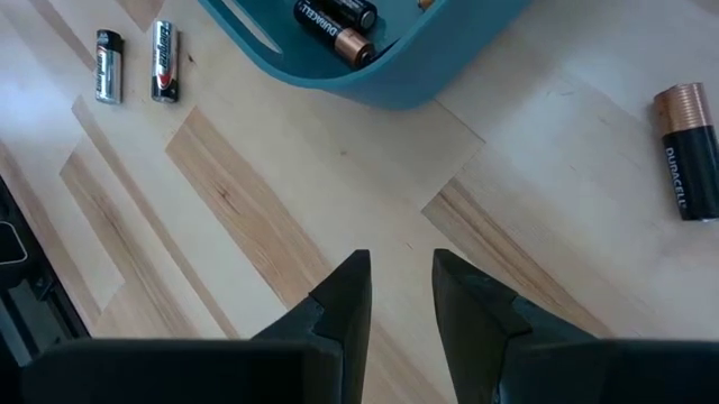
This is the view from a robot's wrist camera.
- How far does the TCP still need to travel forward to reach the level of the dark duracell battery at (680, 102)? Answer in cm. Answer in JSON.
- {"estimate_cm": 3.9}
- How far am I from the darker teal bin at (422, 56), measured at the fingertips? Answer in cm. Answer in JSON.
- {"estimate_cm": 6.7}
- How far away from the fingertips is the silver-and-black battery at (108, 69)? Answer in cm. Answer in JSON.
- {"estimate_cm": 26.0}
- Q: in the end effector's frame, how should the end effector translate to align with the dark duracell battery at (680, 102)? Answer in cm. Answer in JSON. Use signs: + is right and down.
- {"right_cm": 10.3, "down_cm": -4.5}
